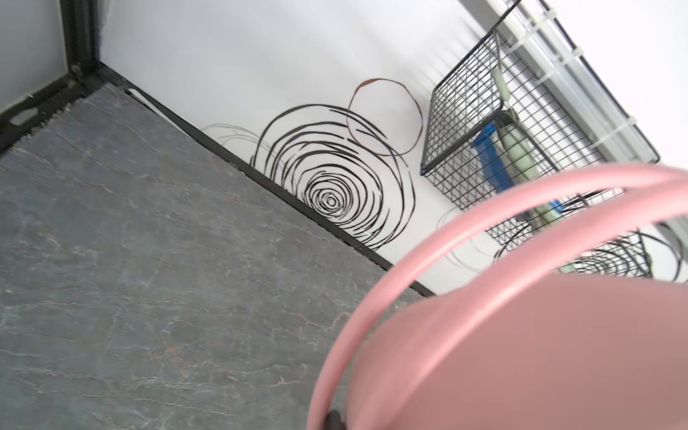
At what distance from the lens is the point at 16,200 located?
1.202 ft

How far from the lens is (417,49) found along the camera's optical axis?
16.28 inches

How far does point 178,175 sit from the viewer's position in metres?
0.49

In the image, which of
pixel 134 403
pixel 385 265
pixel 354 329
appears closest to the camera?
pixel 354 329

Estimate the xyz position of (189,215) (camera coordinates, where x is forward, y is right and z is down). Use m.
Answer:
(0.469, -0.228, 0.003)

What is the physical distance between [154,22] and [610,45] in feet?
1.92

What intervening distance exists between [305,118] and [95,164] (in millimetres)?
297

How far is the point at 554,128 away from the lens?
39.8cm

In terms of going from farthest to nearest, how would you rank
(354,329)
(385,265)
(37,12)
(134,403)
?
1. (385,265)
2. (37,12)
3. (134,403)
4. (354,329)

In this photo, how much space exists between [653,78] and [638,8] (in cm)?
7.8

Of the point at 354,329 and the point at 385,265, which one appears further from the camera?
the point at 385,265

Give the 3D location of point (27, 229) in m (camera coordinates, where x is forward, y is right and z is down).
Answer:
(0.359, -0.356, 0.017)

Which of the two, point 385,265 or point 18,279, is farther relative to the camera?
point 385,265

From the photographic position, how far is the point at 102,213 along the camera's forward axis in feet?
1.34

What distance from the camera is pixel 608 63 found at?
36.0 cm

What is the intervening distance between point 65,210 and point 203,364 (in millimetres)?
242

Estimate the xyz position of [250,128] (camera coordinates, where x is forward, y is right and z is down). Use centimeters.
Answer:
(55.7, -16.0, -13.6)

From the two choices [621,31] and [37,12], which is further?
[37,12]

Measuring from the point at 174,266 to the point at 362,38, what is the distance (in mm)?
376

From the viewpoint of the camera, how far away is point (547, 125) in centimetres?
39.7

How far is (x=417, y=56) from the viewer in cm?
41.9

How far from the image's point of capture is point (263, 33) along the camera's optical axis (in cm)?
45.4

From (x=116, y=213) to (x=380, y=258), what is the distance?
465 millimetres
